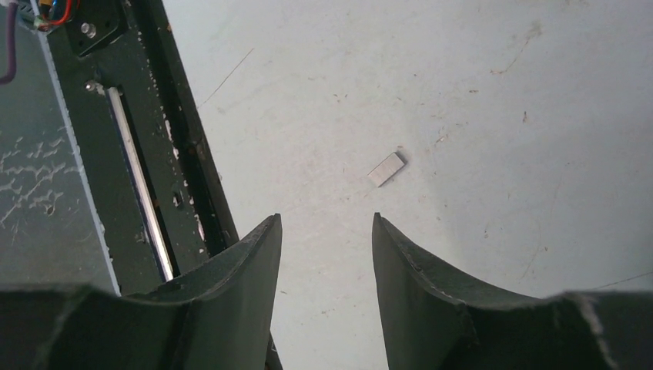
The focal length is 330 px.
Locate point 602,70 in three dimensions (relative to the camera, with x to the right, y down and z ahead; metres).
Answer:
(0.171, -0.072, 0.206)

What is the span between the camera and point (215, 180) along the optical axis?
0.308 meters

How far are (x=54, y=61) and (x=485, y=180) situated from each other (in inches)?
17.49

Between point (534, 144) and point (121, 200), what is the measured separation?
1.202ft

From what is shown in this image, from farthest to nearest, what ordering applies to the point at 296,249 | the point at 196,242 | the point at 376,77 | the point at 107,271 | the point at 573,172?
1. the point at 107,271
2. the point at 196,242
3. the point at 296,249
4. the point at 376,77
5. the point at 573,172

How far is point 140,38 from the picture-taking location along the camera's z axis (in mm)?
320

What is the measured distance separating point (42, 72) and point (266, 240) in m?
0.415

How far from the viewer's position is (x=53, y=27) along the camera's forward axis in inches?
13.72

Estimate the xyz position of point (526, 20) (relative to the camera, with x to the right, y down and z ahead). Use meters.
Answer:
(0.131, -0.109, 0.218)

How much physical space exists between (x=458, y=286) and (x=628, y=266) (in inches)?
8.17

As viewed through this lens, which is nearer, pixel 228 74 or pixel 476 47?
pixel 476 47

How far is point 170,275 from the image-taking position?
0.318m

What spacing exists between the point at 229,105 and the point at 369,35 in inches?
5.25

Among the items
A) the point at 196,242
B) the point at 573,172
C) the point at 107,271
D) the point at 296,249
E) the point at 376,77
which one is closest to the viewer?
the point at 573,172

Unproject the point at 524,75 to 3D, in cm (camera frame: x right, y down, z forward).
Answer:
(13.0, -7.3, 21.9)

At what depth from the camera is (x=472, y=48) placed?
0.229 metres

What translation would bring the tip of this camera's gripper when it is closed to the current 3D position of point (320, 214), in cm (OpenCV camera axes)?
(-0.5, 0.7, 12.1)

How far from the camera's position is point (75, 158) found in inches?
13.84

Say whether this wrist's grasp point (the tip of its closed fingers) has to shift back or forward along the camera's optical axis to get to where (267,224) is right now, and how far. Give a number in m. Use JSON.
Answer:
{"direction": "back", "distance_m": 0.022}

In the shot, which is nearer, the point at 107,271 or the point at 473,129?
the point at 473,129

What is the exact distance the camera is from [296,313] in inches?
11.05

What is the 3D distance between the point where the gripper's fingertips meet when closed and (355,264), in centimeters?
12.4

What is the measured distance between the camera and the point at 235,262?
91mm

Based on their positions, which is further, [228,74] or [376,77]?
[228,74]

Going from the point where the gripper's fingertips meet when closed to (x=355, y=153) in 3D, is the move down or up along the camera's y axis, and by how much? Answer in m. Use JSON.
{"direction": "up", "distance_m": 0.042}

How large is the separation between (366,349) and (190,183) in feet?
0.696

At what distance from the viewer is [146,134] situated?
0.322 metres
